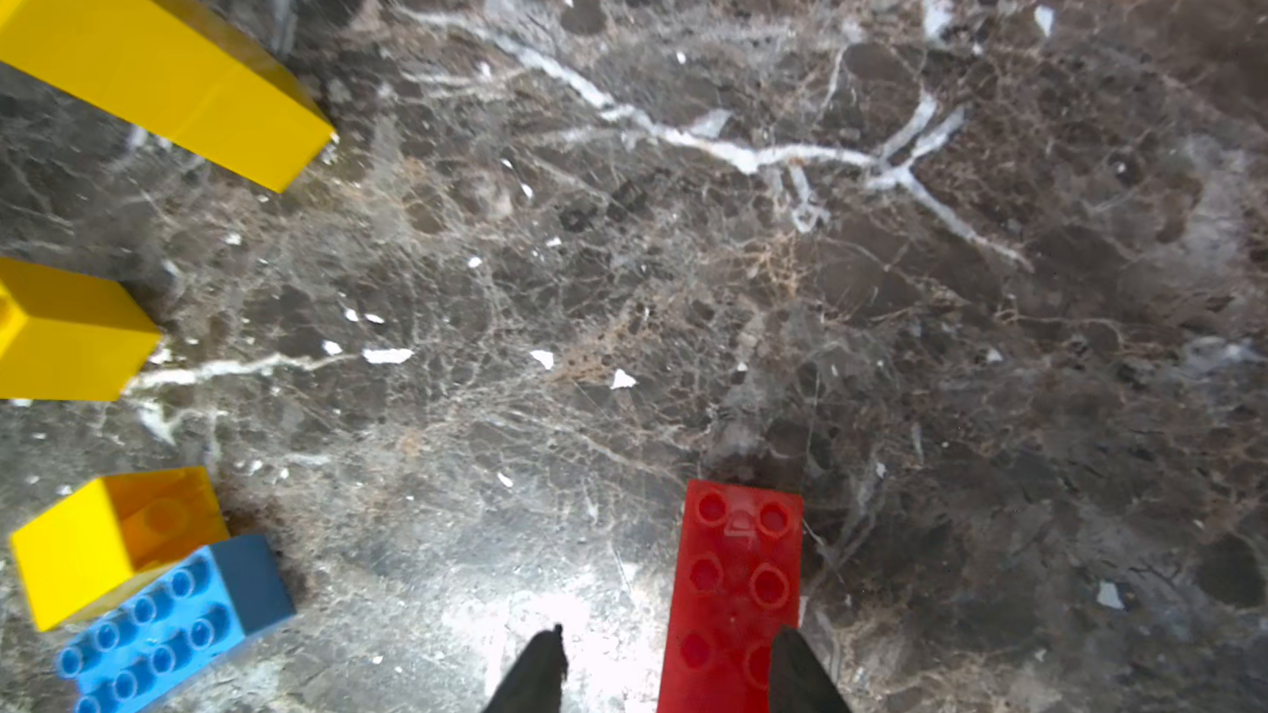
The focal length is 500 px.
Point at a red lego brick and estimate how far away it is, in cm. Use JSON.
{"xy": [741, 538], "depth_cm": 12.3}
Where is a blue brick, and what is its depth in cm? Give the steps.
Position in the image: (220, 599)
Opposite edges: (144, 588), (197, 671)
Apparent size = sqrt((197 - 144)**2 + (671 - 588)**2) = 98 px
Real size ~ 3.0 cm
Distance from the camera = focal length * real size / apparent size = 500 * 3.0 / 98 = 15.3 cm
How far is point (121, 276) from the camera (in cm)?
19.6
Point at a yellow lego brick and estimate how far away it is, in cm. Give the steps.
Position in the image: (93, 550)
Opposite edges: (83, 487), (143, 586)
Apparent size = sqrt((143 - 83)**2 + (586 - 487)**2) = 116 px
Real size ~ 3.4 cm
Distance from the camera = focal length * real size / apparent size = 500 * 3.4 / 116 = 14.7 cm
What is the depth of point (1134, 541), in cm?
13.8
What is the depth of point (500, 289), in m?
0.171
